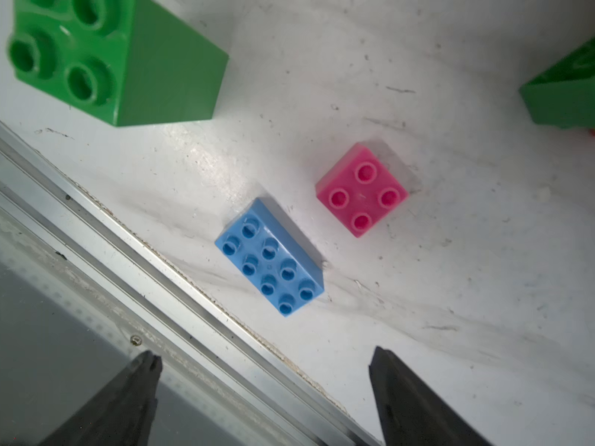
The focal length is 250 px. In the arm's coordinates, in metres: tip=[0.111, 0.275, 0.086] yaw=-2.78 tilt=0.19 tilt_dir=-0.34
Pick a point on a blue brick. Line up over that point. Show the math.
Blue brick: at (269, 258)
Going straight down, the gripper lands at: (280, 282)
Offset right in the picture ≈ -0.007 m
Offset up in the picture ≈ 0.015 m
Picture right, in the arm's axes = (cos(yaw), sin(yaw)) = (cos(-2.78), sin(-2.78)) = (-0.935, -0.354)
Picture up, in the arm's axes = (-sin(yaw), cos(yaw)) = (0.354, -0.935)
Move = offset right · picture right + offset up · picture up = -0.007 · (-0.935, -0.354) + 0.015 · (0.354, -0.935) = (0.012, -0.012) m
Goal = tip + move = (0.111, 0.275) + (0.012, -0.012) = (0.123, 0.263) m
Distance to move = √(0.012² + (-0.012)²) = 0.017 m
Lined up already (within 0.02 m)? 0.017 < 0.02, so yes
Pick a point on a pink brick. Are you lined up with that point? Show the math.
Pink brick: at (361, 193)
Going straight down, the gripper lands at: (280, 282)
Offset right in the picture ≈ 0.038 m
Offset up in the picture ≈ 0.052 m
Picture right, in the arm's axes = (cos(yaw), sin(yaw)) = (cos(-2.78), sin(-2.78)) = (-0.935, -0.354)
Picture up, in the arm's axes = (-sin(yaw), cos(yaw)) = (0.354, -0.935)
Move = offset right · picture right + offset up · picture up = 0.038 · (-0.935, -0.354) + 0.052 · (0.354, -0.935) = (-0.017, -0.062) m
Goal = tip + move = (0.111, 0.275) + (-0.017, -0.062) = (0.094, 0.213) m
Distance to move = √((-0.017)² + (-0.062)²) = 0.064 m
Lined up (within 0.02 m)? 0.064 ≥ 0.02, so no
